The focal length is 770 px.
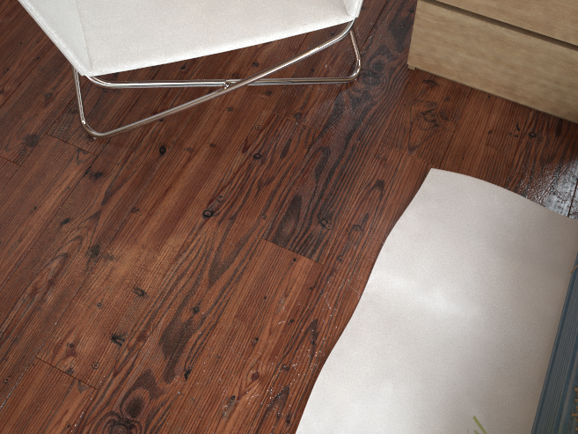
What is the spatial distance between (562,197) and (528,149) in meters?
0.12

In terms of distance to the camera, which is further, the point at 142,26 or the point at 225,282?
the point at 225,282

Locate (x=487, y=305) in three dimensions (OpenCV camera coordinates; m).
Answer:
(0.36, 0.16, 1.46)

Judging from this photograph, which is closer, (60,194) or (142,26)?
(142,26)

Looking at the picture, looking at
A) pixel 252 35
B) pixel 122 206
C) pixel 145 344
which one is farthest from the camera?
pixel 122 206

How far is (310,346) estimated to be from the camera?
146cm

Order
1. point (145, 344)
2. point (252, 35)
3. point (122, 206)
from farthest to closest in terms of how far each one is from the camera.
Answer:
point (122, 206)
point (145, 344)
point (252, 35)

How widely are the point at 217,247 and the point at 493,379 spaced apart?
1.83 ft

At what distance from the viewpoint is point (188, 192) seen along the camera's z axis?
160 centimetres

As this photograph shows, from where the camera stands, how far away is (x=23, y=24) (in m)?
1.81

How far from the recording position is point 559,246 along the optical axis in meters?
1.52

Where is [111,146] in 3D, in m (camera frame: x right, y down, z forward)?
(-0.38, -0.15, 1.66)

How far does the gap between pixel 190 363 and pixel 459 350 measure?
0.48 m

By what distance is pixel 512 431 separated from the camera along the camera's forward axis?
1.38 meters

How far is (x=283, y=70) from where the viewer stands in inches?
68.4

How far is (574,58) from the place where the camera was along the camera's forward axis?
1.46m

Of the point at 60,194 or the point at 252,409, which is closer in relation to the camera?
the point at 252,409

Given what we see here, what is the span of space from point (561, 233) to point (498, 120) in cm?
29

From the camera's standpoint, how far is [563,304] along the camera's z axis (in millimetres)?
1463

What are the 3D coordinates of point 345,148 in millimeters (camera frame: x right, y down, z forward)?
(120, -146, 1642)

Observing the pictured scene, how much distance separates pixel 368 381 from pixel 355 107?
0.59 metres

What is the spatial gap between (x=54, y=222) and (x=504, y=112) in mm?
980

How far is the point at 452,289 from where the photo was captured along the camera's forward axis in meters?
1.48
